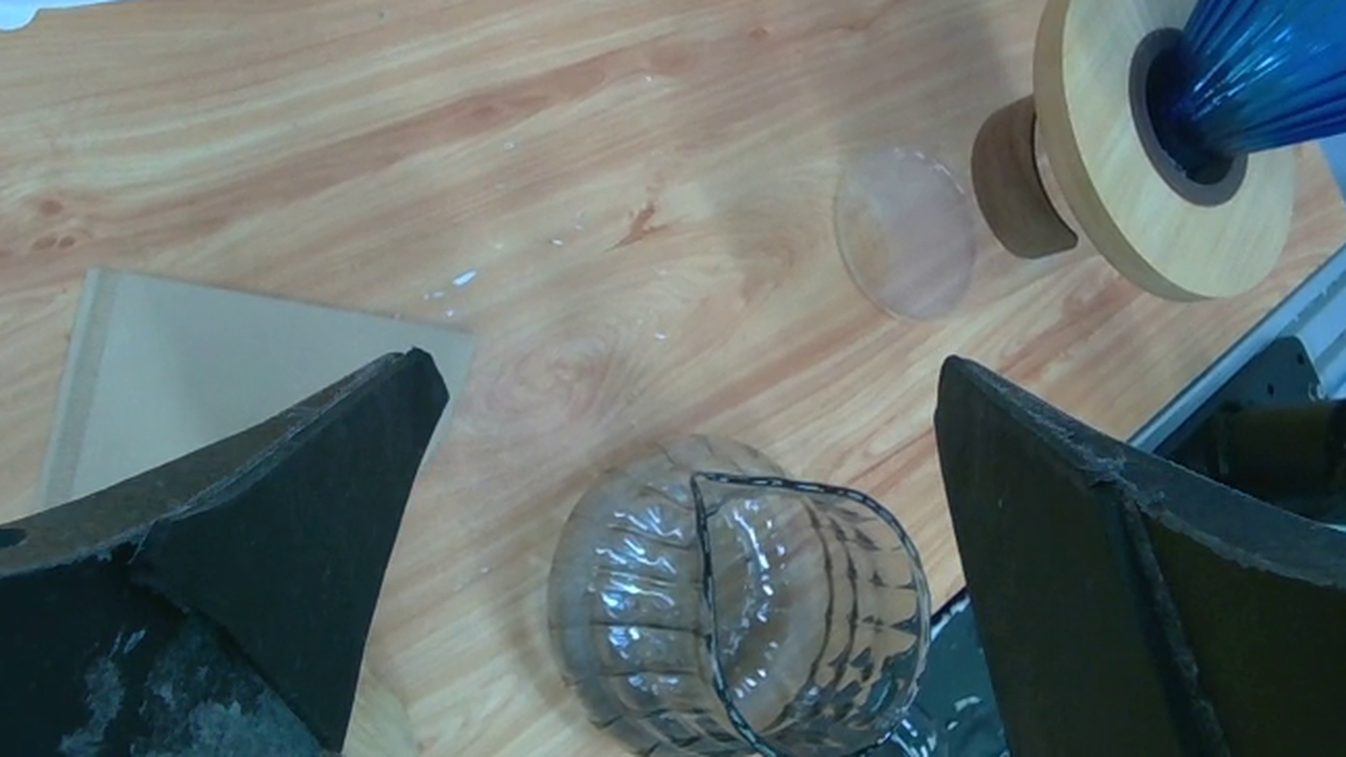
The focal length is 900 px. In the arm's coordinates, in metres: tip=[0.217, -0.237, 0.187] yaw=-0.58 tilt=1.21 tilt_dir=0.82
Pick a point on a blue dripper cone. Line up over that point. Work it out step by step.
Blue dripper cone: pixel (1330, 50)
Spot straight below the gripper: (446, 448)
Gap right in the image ≈ 0.186 m
Gap up in the image ≈ 0.101 m
Image right, in the arm's axes = (cos(yaw), sin(yaw)) = (cos(-0.58), sin(-0.58)) = (0.836, -0.548)
Image up, in the arm's axes = (-sin(yaw), cos(yaw)) = (0.548, 0.836)
Move = gap right × image right + gap up × image up = 0.186 × (0.836, -0.548) + 0.101 × (0.548, 0.836) = (0.211, -0.017) m
Goal = tip + move = (0.217, -0.237) + (0.211, -0.017) = (0.428, -0.254) m
Length of the move = √(0.211² + (-0.017)²) = 0.212 m
Lined up already (within 0.02 m)? 0.212 ≥ 0.02, so no
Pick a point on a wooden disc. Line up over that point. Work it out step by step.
Wooden disc: pixel (1189, 247)
Spot straight below the gripper: (446, 448)
Gap right in the image ≈ 0.194 m
Gap up in the image ≈ 0.060 m
Image right, in the arm's axes = (cos(yaw), sin(yaw)) = (cos(-0.58), sin(-0.58)) = (0.836, -0.548)
Image up, in the arm's axes = (-sin(yaw), cos(yaw)) = (0.548, 0.836)
Move = gap right × image right + gap up × image up = 0.194 × (0.836, -0.548) + 0.060 × (0.548, 0.836) = (0.195, -0.056) m
Goal = tip + move = (0.217, -0.237) + (0.195, -0.056) = (0.412, -0.293) m
Length of the move = √(0.195² + (-0.056)²) = 0.203 m
Lined up already (within 0.02 m)? 0.203 ≥ 0.02, so no
